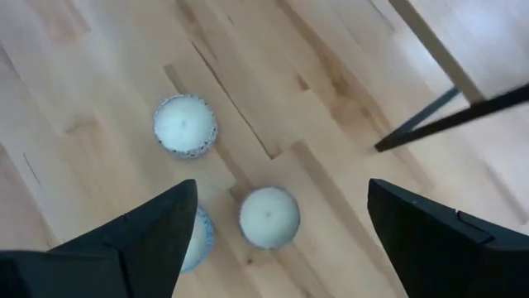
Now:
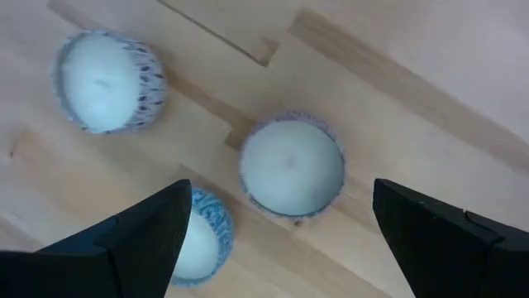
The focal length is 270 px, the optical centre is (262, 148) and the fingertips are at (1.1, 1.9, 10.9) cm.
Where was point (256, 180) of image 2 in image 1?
[246, 217]
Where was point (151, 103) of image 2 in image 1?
[205, 147]
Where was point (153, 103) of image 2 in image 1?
[206, 148]
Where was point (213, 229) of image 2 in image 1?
[206, 237]
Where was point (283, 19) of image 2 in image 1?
[291, 138]
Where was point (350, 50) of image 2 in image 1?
[317, 171]
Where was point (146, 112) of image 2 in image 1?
[200, 151]
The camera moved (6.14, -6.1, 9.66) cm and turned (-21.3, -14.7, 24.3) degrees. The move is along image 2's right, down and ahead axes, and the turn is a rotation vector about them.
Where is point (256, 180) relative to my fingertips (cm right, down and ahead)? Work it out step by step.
Same point in image 1: (246, 217)
Lens distortion: small
Without the rotation = (246, 217) rotated by (21.3, 14.7, -24.3) degrees = (323, 103)
Parallax in y = 103 - 180 = -77 px
Pixels from centre = 103 - 148 = -45 px
Depth = (focal length · move down - pixels from centre · move ahead) / parallax = (270 · (-6.1) - (-45) · 9.66) / (-77) = (-1647 - (-434.7)) / (-77) = -1212.3 / (-77) = 15.7 cm
Right of the camera = (x - centre x) · depth / focal length = (256 - 262) · 15.7 / 270 = -0.3 cm
Down from the camera = (y - centre y) · depth / focal length = (180 - 148) · 15.7 / 270 = 1.9 cm
From the fingertips = (right, down, depth) - fingertips = (-0.3, 1.9, 15.7) - (1.1, 1.9, 10.9) = (-1.4, 0.0, 4.8) cm
Between the fingers? no
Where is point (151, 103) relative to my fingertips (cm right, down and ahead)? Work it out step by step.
Same point in image 1: (205, 147)
Lens distortion: small
Without the rotation = (205, 147) rotated by (21.3, 14.7, -24.3) degrees = (255, 56)
Parallax in x = 255 - 151 = 104 px
Pixels from centre = 255 - 262 = -7 px
Depth = (focal length · move right - pixels from centre · move ahead) / parallax = (270 · 6.14 - (-7) · 9.66) / 104 = (1657.8 - (-67.62)) / 104 = 1725.42 / 104 = 16.6 cm
Right of the camera = (x - centre x) · depth / focal length = (151 - 262) · 16.6 / 270 = -6.8 cm
Down from the camera = (y - centre y) · depth / focal length = (103 - 148) · 16.6 / 270 = -2.8 cm
From the fingertips = (right, down, depth) - fingertips = (-6.8, -2.8, 16.6) - (1.1, 1.9, 10.9) = (-7.9, -4.7, 5.7) cm
Between the fingers? no
